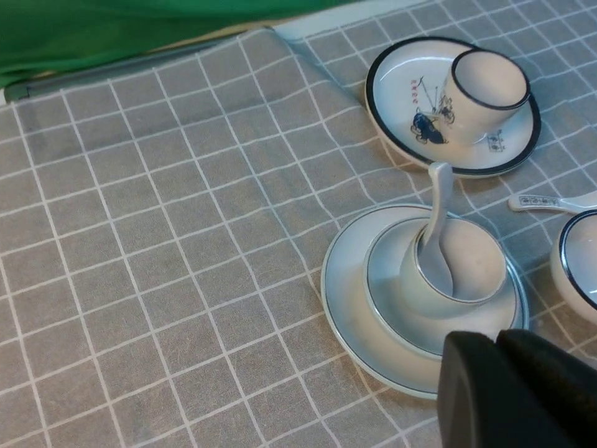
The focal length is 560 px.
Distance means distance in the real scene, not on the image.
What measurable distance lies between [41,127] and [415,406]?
424mm

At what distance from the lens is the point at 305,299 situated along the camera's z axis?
49.0cm

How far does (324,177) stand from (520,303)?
0.695 ft

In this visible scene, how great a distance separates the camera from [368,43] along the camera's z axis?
66.9 cm

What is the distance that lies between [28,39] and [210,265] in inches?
11.38

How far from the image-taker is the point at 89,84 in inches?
22.38

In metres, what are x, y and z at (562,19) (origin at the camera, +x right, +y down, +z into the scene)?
(0.338, -0.263, 0.746)

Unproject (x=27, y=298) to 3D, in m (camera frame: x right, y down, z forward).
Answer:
(-0.223, 0.061, 0.452)

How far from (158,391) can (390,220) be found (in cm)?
25.4

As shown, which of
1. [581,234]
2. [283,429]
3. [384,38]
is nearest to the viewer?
[283,429]

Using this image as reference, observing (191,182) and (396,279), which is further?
(191,182)

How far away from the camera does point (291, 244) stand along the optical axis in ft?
1.689

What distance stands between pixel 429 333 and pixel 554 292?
0.153 meters

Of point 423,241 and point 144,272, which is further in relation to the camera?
point 144,272

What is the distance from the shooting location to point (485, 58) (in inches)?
22.08

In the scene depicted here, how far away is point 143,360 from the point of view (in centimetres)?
44.1

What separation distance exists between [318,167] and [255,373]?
218 millimetres

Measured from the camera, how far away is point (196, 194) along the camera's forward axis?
52.8 cm

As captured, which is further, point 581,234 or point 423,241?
point 581,234

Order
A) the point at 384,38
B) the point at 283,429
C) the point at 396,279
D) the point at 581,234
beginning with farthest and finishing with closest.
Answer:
the point at 384,38
the point at 581,234
the point at 396,279
the point at 283,429

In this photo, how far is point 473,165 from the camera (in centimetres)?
58.8

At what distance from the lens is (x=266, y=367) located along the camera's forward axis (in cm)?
45.6

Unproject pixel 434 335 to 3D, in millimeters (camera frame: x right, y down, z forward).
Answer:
(110, 91, 463)
